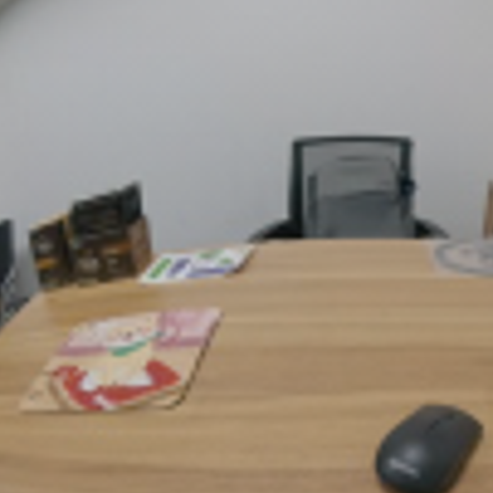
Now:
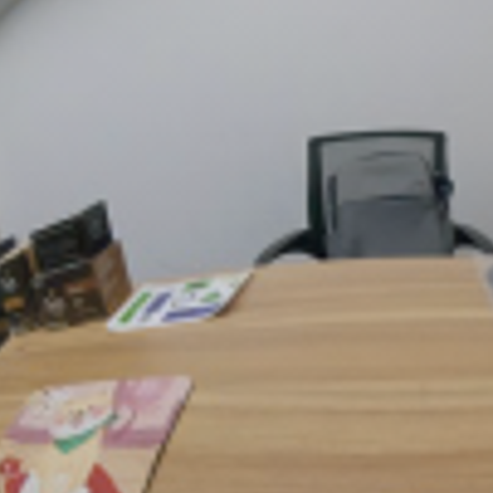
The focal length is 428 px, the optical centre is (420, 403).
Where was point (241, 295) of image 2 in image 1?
[251, 259]
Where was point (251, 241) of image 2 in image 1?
[237, 229]
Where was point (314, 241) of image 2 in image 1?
[294, 230]
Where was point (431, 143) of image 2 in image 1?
[399, 148]
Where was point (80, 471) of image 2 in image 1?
[137, 364]
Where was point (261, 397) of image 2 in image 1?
[274, 318]
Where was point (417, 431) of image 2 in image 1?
[380, 335]
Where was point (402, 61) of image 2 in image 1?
[378, 72]
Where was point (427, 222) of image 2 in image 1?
[391, 215]
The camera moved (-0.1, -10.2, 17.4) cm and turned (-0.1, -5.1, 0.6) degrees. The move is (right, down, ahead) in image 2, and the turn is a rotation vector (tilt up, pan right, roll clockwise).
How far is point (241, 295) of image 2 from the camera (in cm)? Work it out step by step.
Same point in image 1: (251, 259)
Lens distortion: too large to triangulate
Depth by eye ≈ 51.8 cm
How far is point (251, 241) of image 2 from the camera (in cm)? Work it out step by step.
Same point in image 1: (237, 229)
Lens distortion: too large to triangulate
Depth by eye ≈ 160.9 cm
